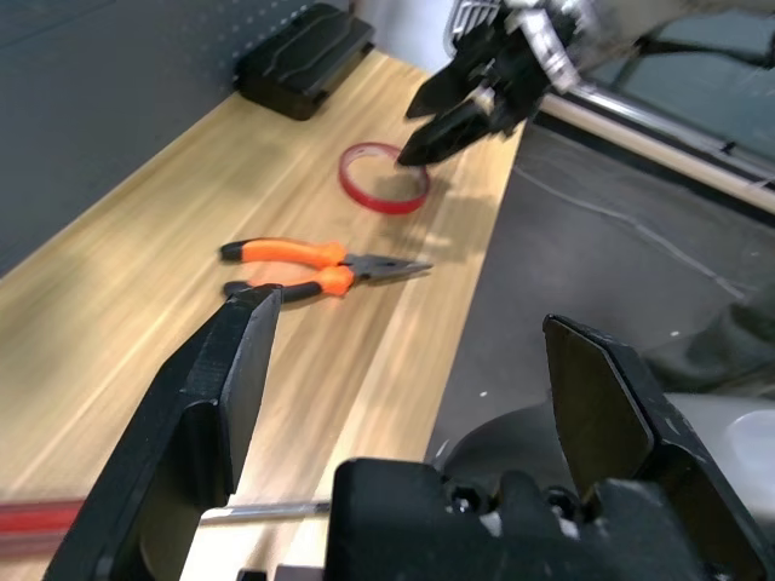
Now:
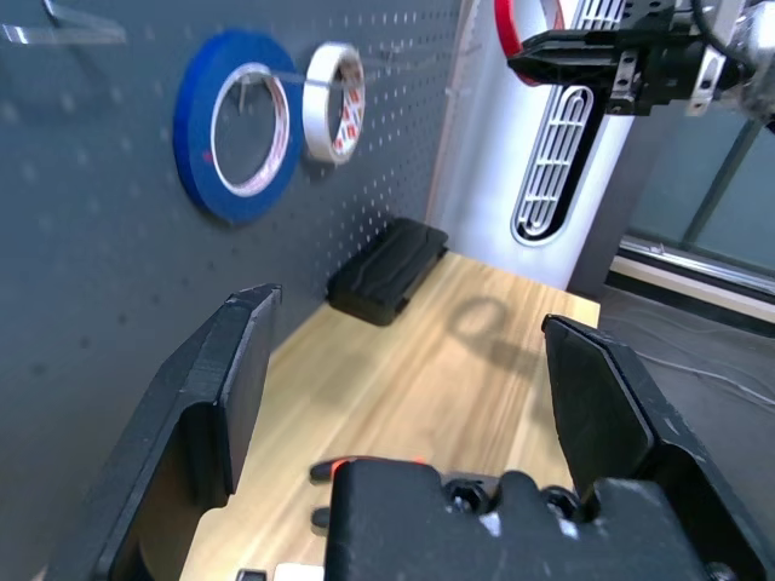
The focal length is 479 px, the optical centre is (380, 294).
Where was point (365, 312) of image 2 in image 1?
[279, 104]
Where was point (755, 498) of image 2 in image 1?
[628, 317]
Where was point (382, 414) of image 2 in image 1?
[297, 204]
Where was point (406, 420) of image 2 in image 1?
[322, 210]
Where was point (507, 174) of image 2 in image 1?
out of view
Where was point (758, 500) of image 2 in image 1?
[631, 318]
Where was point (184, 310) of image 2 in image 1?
[49, 51]
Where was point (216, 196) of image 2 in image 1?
out of view
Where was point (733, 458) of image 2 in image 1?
[618, 285]
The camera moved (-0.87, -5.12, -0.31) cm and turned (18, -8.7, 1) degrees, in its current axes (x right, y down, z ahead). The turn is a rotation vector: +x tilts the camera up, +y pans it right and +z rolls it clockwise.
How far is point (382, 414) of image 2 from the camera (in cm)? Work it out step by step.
Match in image 1: (297, 204)
Lens distortion: small
With the camera's turn undone = (297, 204) rotated by (-18, 8.7, -1) degrees = (371, 357)
Shift in y = 357 - 414 = -57 px
Pixels from centre = 357 - 294 = 63 px
Depth = (focal length * move down - pixels from centre * move ahead) / shift = (479 * (-5.12) - 63 * (-0.31)) / (-57) = (-2452.48 - (-19.53)) / (-57) = -2432.95 / (-57) = 42.7 cm
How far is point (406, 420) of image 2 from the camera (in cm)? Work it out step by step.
Match in image 1: (322, 210)
Lens distortion: small
With the camera's turn undone = (322, 210) rotated by (-18, 8.7, -1) degrees = (396, 362)
Shift in y = 362 - 420 = -58 px
Pixels from centre = 362 - 294 = 68 px
Depth = (focal length * move down - pixels from centre * move ahead) / shift = (479 * (-5.12) - 68 * (-0.31)) / (-58) = (-2452.48 - (-21.08)) / (-58) = -2431.4 / (-58) = 41.9 cm
